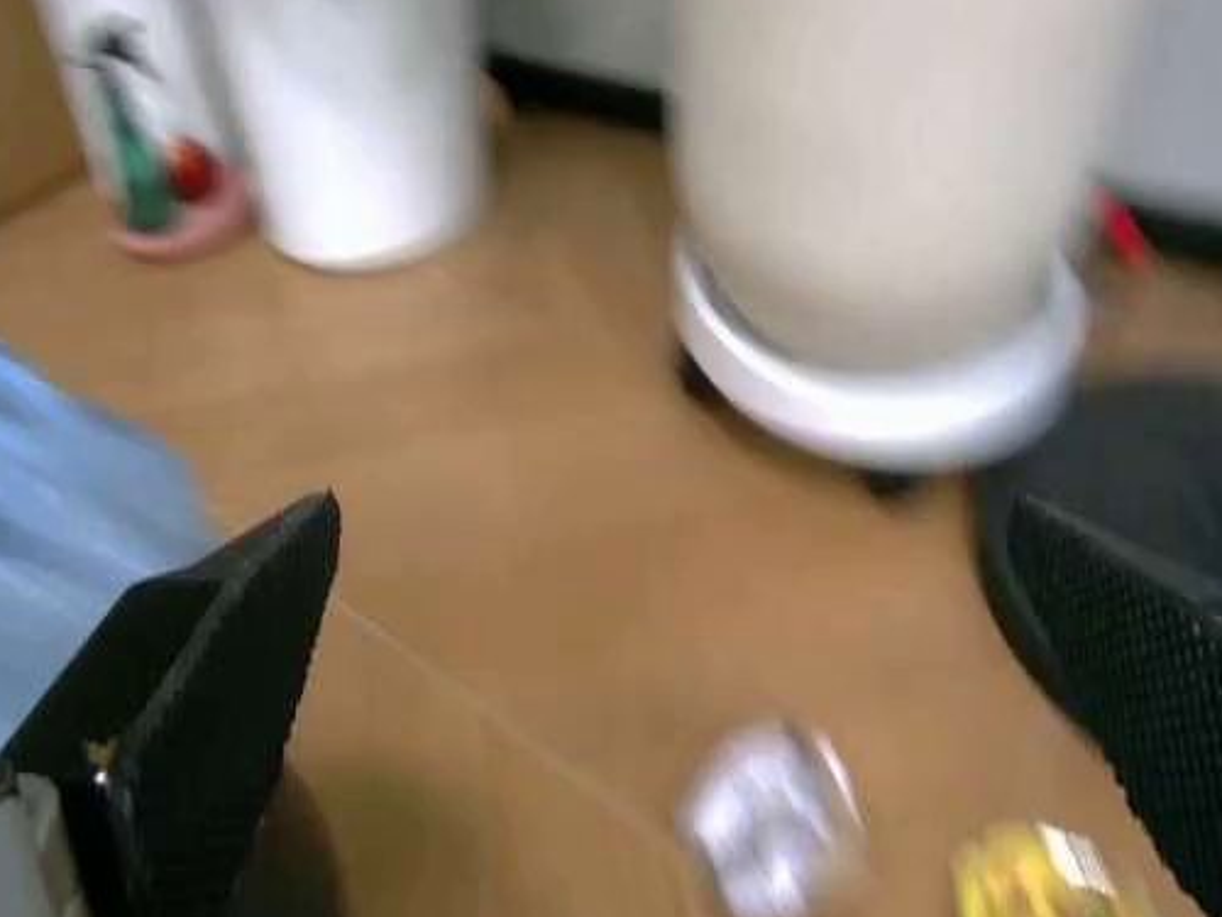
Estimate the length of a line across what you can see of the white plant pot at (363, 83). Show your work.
Actual span: about 32.5 cm
Endpoints: (233, 93), (477, 76)
Span in pixels = sqrt((477 - 233)^2 + (93 - 76)^2) = 245 px
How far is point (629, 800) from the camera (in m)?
0.612
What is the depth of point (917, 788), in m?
0.598
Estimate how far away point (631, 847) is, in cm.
59.1
